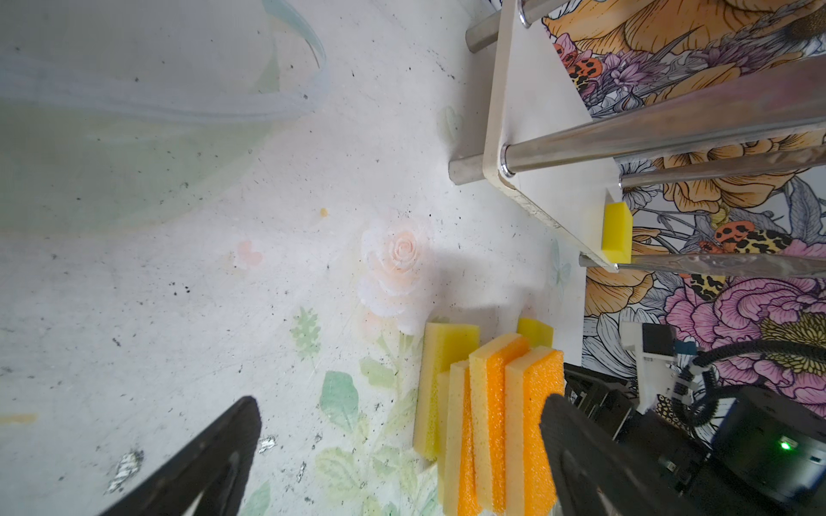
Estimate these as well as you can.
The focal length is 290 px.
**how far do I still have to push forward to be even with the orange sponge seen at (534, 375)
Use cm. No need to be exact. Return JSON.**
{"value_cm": 9}

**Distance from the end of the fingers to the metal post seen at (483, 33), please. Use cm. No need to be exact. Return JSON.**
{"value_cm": 38}

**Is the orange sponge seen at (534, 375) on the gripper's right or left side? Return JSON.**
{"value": "right"}

